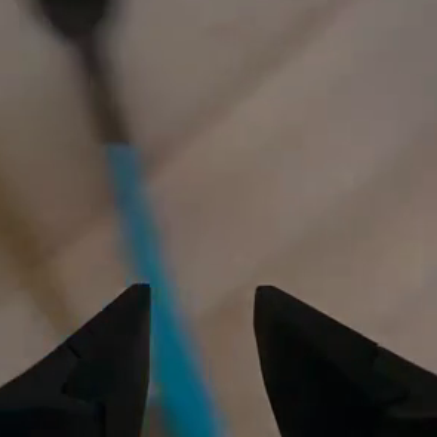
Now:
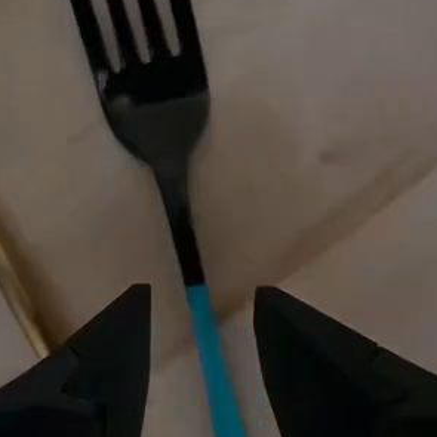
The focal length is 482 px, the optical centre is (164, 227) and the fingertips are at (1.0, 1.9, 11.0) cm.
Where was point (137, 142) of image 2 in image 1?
[57, 15]
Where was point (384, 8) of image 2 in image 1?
out of view
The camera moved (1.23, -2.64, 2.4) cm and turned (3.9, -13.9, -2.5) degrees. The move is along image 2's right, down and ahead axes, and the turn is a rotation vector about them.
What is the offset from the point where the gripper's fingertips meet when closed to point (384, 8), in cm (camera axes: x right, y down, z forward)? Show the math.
In image 1: out of view, so can't triangulate
Depth ≈ 10.9 cm
Right of the camera = (x - centre x) × depth / focal length = (384 - 164) × 10.9 / 482 = 5.0 cm
Down from the camera = (y - centre y) × depth / focal length = (8 - 227) × 10.9 / 482 = -5.0 cm
From the fingertips = (right, down, depth) - fingertips = (5.0, -5.0, 10.9) - (1.0, 1.9, 11.0) = (4.0, -6.9, -0.1) cm
Between the fingers? no
